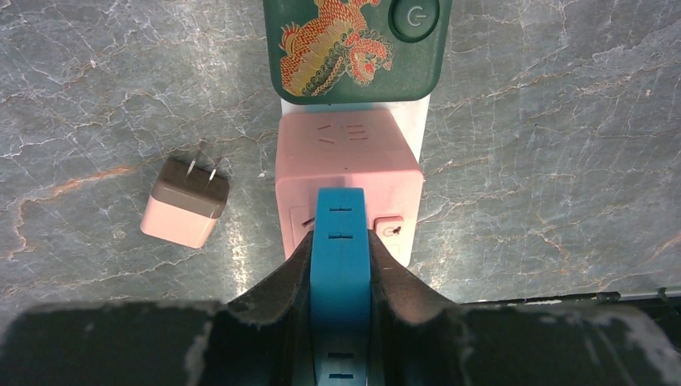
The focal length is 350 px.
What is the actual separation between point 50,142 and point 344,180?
18.4 cm

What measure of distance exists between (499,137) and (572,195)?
0.101 meters

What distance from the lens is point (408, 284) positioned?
8.8 cm

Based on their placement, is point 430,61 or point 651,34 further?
point 651,34

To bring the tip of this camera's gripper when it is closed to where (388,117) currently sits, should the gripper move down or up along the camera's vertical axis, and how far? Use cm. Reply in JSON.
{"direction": "up", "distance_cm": 5.6}

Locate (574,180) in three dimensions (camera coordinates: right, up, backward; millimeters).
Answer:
(183, 11, -276)

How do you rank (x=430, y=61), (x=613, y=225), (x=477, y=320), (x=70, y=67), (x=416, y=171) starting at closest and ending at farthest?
(x=477, y=320)
(x=430, y=61)
(x=416, y=171)
(x=70, y=67)
(x=613, y=225)

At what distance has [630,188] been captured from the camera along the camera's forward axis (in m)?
0.291

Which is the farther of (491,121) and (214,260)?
(214,260)

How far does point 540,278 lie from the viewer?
350 mm

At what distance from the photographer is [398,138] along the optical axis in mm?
154

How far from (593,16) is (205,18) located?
217 mm

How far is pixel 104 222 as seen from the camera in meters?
0.235

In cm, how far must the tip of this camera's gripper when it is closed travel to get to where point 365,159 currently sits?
3.5

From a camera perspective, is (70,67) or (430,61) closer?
(430,61)

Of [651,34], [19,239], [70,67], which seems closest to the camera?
[70,67]

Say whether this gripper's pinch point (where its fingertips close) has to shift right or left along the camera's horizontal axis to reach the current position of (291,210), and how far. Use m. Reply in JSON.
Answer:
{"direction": "left", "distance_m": 0.019}

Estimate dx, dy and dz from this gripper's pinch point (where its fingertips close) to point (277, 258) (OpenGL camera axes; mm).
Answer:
(-53, -33, -130)

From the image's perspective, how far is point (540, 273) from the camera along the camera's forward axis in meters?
0.344

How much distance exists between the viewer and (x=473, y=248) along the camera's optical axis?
1.006 feet

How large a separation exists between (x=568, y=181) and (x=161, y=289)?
34.0cm

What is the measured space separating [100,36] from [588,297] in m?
0.491

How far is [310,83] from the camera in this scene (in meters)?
0.109

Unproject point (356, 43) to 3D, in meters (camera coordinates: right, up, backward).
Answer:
(0.003, 0.045, -0.104)

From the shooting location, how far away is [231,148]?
0.216 meters

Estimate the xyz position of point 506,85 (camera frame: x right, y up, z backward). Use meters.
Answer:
(0.101, 0.068, -0.218)

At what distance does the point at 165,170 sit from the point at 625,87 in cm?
30.1
